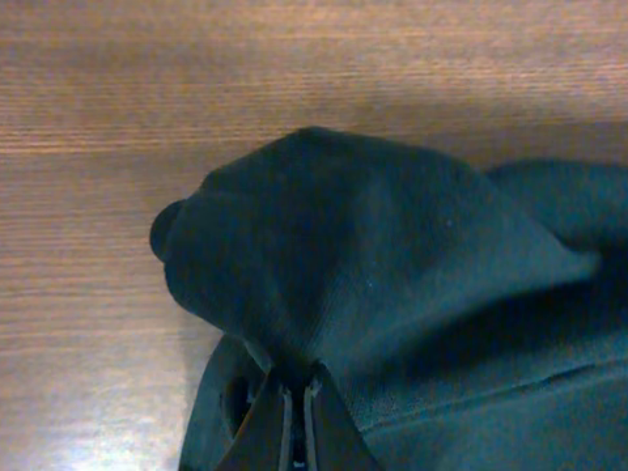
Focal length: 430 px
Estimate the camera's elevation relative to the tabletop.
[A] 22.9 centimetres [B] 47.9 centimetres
[A] 22.9 centimetres
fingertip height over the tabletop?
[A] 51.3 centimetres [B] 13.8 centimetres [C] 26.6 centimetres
[B] 13.8 centimetres
